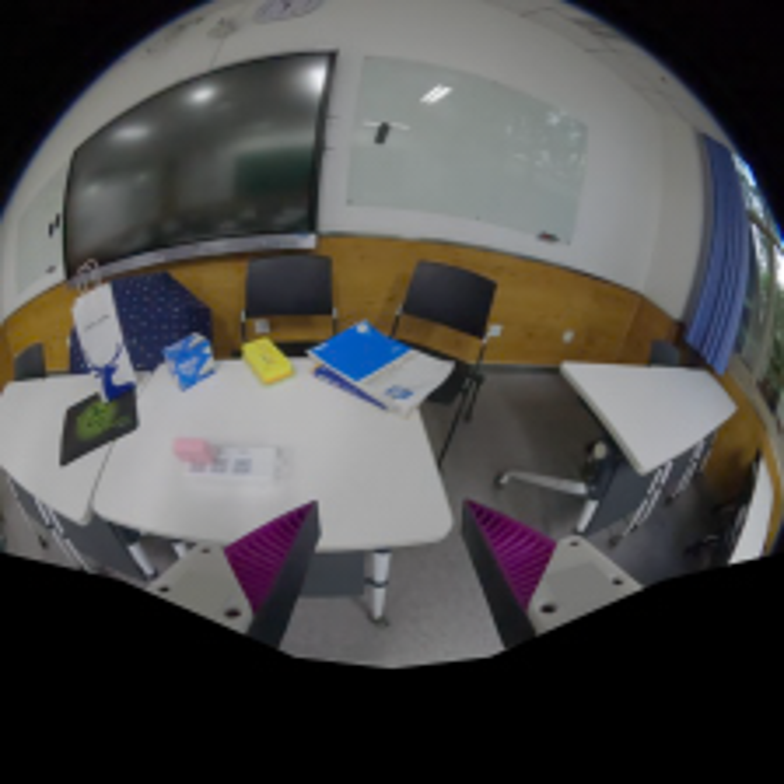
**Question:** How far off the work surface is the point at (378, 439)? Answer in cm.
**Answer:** About 0.0 cm.

